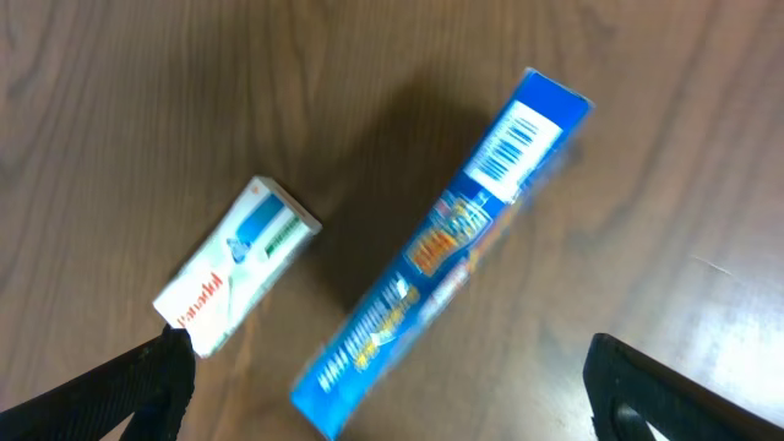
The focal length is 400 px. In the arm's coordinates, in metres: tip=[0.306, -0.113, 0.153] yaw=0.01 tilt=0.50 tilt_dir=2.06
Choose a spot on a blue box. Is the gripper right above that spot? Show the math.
Blue box: pixel (446, 252)
Spot straight below the gripper: (427, 310)
Offset right in the image ≈ 0.007 m
Offset up in the image ≈ 0.023 m
Image right, in the arm's axes = (cos(yaw), sin(yaw)) = (cos(0.01), sin(0.01)) = (1.000, 0.010)
Image up, in the arm's axes = (-sin(yaw), cos(yaw)) = (-0.010, 1.000)
Move = offset right × image right + offset up × image up = 0.007 × (1.000, 0.010) + 0.023 × (-0.010, 1.000) = (0.007, 0.023) m
Goal = tip + move = (0.306, -0.113) + (0.007, 0.023) = (0.313, -0.090) m
Distance to move = √(0.007² + 0.023²) = 0.024 m
Lined up (within 0.02 m)? 0.024 ≥ 0.02, so no
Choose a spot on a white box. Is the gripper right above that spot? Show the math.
White box: pixel (239, 263)
Spot straight below the gripper: (427, 310)
Offset right in the image ≈ -0.136 m
Offset up in the image ≈ 0.007 m
Image right, in the arm's axes = (cos(yaw), sin(yaw)) = (cos(0.01), sin(0.01)) = (1.000, 0.010)
Image up, in the arm's axes = (-sin(yaw), cos(yaw)) = (-0.010, 1.000)
Move = offset right × image right + offset up × image up = -0.136 × (1.000, 0.010) + 0.007 × (-0.010, 1.000) = (-0.136, 0.006) m
Goal = tip + move = (0.306, -0.113) + (-0.136, 0.006) = (0.170, -0.107) m
Distance to move = √((-0.136)² + 0.006²) = 0.136 m
Lined up (within 0.02 m)? 0.136 ≥ 0.02, so no
